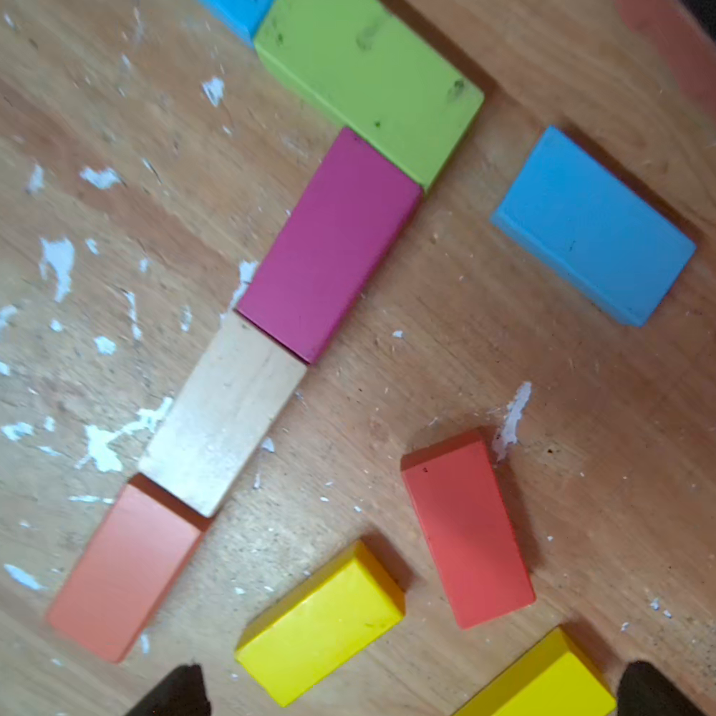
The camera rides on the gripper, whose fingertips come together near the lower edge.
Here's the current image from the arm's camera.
Query: Along the hand's own axes, what displacement gets it to the yellow block @ (x=539, y=706)? Give it in cm. Reply in plain English.
Result: In gripper coordinates, the offset from the fingertips to the yellow block @ (x=539, y=706) is 4.7 centimetres to the right, 8.5 centimetres down and 5.6 centimetres forward.
Query: Along the hand's own axes, what displacement gets it to the blue block @ (x=573, y=214)? Give it in cm. Reply in plain English.
Result: In gripper coordinates, the offset from the fingertips to the blue block @ (x=573, y=214) is 4.8 centimetres to the right, 7.4 centimetres up and 9.7 centimetres forward.
Query: Lateral offset direction of the red block @ (x=449, y=476) relative to the TCP: left or right? Reply in plain English.
Result: Aligning the TCP with the red block @ (x=449, y=476) requires a shift to the right.
Query: how far do the fingers have to go forward to get to the red block @ (x=449, y=476)
Give it in cm. Reply in plain English.
Result: Along the tool axis, the red block @ (x=449, y=476) sits beyond the tool tip by 7.5 centimetres.
